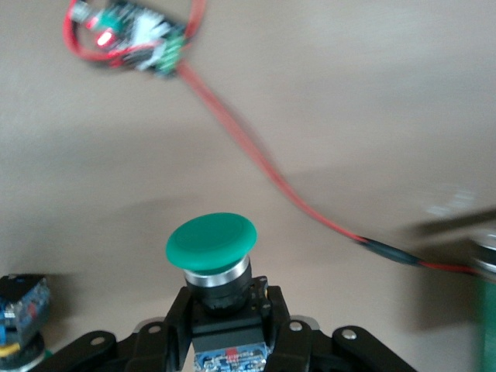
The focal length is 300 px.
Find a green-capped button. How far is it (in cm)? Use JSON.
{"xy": [214, 240], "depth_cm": 13.3}
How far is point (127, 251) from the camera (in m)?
0.232
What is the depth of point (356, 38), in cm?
20.2
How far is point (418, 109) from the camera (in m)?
0.220
